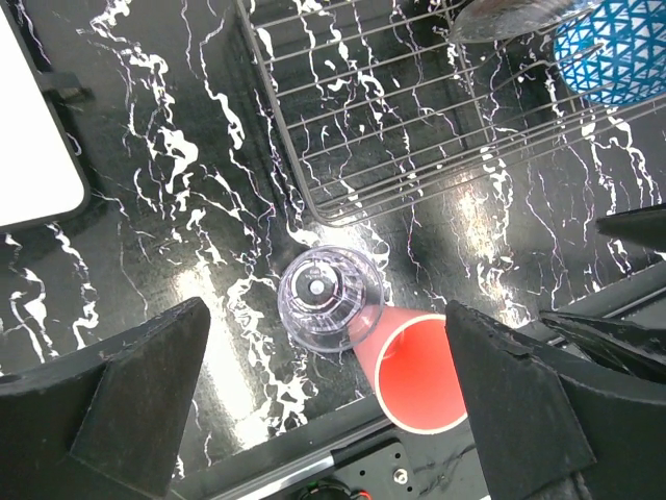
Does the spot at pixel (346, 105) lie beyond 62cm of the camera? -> nope
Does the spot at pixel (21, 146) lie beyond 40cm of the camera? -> nope
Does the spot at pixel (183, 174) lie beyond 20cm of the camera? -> yep
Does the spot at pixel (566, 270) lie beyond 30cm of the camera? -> yep
